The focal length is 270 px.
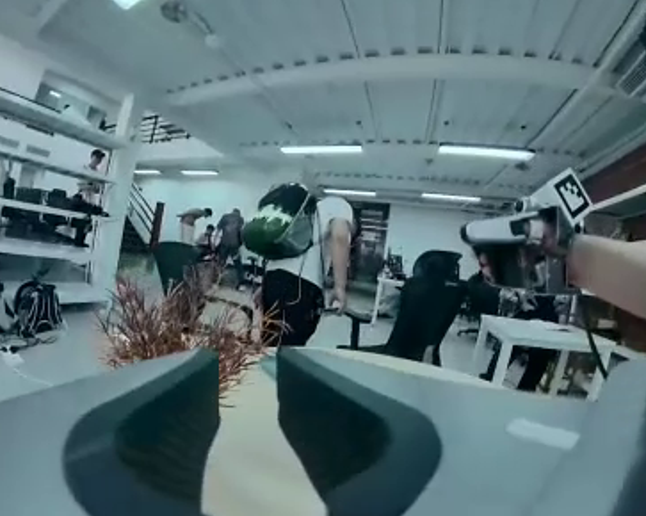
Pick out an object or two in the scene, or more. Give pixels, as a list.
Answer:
- flower (168, 324)

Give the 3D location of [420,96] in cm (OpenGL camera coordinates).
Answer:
(118.1, 173.0, -273.2)

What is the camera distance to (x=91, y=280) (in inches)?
96.74

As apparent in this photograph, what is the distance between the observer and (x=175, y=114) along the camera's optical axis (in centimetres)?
308.5

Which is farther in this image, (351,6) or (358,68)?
(358,68)

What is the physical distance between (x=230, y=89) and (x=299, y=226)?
2.328m

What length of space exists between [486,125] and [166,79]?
4.129 m

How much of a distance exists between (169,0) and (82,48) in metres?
1.717

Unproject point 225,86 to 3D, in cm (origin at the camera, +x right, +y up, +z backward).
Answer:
(-104.8, 198.8, -255.9)

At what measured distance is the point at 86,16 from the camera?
1208 mm

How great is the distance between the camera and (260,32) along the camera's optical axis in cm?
183.5

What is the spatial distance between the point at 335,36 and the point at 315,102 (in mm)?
1204

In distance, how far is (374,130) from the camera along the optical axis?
3.774 metres

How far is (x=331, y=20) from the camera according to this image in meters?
1.707

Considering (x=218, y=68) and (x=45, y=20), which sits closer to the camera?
(x=45, y=20)

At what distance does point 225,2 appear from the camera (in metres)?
1.440

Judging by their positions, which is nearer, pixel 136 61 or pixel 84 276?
pixel 136 61

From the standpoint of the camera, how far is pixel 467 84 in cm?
238.3
